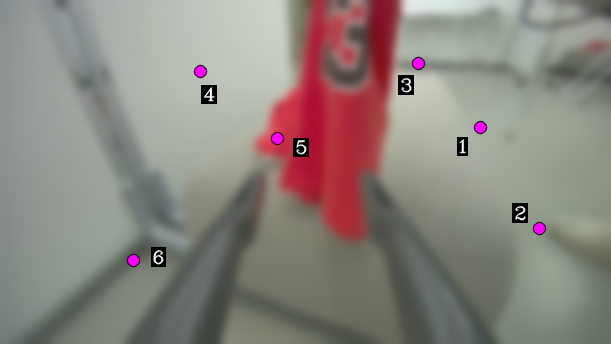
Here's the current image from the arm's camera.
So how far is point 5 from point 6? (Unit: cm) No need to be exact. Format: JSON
{"result_cm": 55}
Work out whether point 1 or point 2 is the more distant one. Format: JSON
{"result": "point 1"}
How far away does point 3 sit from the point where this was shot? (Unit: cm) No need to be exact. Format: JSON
{"result_cm": 274}
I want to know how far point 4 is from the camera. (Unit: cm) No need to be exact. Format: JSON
{"result_cm": 70}
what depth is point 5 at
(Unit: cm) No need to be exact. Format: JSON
{"result_cm": 36}
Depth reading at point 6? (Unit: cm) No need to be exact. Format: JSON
{"result_cm": 60}
